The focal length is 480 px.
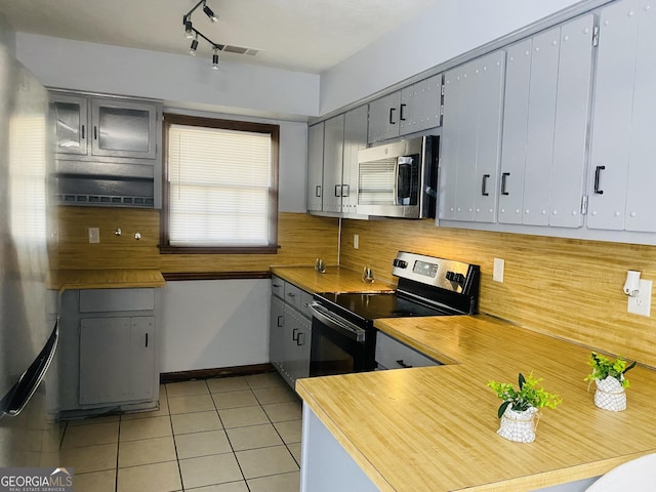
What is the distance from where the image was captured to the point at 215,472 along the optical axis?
2.69 m

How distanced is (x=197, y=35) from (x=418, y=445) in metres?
2.81

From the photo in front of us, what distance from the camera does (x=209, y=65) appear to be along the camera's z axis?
146 inches

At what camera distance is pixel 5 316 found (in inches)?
46.8

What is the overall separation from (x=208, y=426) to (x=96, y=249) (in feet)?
5.33

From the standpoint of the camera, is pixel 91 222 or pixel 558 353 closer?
pixel 558 353

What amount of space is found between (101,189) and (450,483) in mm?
3315

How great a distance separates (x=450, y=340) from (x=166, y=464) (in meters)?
1.80

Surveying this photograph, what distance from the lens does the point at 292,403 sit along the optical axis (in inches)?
143

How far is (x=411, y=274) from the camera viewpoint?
123 inches

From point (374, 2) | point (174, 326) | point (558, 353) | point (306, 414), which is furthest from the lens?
point (174, 326)

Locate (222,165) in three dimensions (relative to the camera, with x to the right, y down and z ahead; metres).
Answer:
(-0.90, -0.69, 4.11)

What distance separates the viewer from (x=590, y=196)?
5.41ft

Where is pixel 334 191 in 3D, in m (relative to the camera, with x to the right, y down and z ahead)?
(0.05, -0.43, 3.78)

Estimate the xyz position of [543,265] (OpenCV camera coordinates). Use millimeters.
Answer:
(1017, 94, 2273)

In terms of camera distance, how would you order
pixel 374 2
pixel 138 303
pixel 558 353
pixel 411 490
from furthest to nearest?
1. pixel 138 303
2. pixel 374 2
3. pixel 558 353
4. pixel 411 490

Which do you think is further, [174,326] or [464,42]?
[174,326]

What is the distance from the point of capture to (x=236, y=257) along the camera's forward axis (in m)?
4.17

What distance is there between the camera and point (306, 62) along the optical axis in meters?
3.65

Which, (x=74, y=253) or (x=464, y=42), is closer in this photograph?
(x=464, y=42)

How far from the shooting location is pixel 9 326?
1.23 metres

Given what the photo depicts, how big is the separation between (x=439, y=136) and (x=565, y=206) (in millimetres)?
909

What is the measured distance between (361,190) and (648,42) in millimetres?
1949
